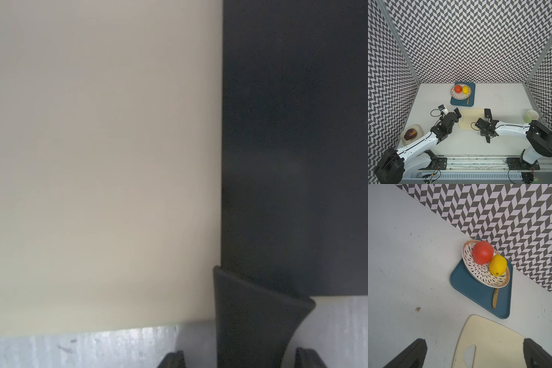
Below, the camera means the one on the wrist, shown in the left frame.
Operator: Find the left/right offset of the black knife at 318,139 relative to the tips of the gripper. Give it in inches.
Robot: right by 1.3
Operator: how far ahead along the gripper direction is the black knife at 318,139
Give it in inches. Leave out the unit.
Robot: 1.1
